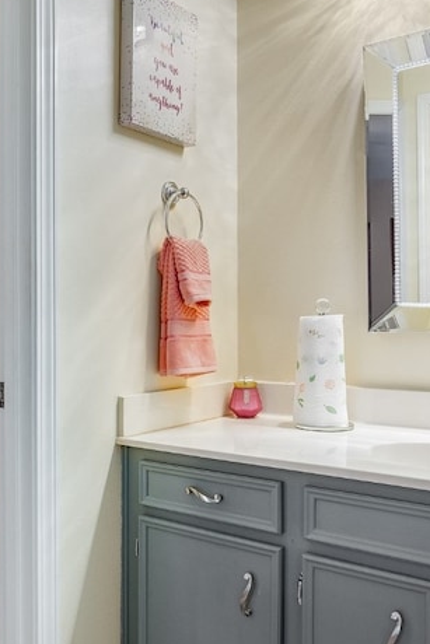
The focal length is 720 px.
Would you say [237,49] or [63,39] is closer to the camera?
[63,39]

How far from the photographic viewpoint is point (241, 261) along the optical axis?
236cm

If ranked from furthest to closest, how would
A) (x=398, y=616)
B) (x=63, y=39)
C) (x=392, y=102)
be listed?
(x=392, y=102) > (x=63, y=39) > (x=398, y=616)

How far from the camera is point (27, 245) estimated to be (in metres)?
1.60

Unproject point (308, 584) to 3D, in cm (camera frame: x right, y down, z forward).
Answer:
(20, 56, 153)

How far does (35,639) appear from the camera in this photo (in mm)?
1572

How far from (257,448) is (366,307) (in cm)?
65

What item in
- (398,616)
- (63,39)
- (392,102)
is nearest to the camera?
(398,616)

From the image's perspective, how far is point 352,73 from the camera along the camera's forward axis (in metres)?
2.15

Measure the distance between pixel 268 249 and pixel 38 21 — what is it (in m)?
1.00

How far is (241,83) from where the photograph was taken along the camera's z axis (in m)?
2.37

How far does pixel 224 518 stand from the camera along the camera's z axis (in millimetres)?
1648

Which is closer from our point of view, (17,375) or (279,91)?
(17,375)

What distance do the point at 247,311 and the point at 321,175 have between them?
476mm

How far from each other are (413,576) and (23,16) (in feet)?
4.79

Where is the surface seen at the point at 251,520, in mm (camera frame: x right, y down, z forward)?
(80, 448, 1608)

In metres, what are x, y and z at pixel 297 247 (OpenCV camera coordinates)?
(0.25, -0.23, 2.25)

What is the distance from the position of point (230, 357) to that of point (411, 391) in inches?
22.9

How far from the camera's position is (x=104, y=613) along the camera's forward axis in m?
1.77

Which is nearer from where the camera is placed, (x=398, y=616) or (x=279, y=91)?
(x=398, y=616)

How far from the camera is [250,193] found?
7.70ft

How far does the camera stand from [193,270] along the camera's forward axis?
1.96 metres

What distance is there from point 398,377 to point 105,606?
1.02 m
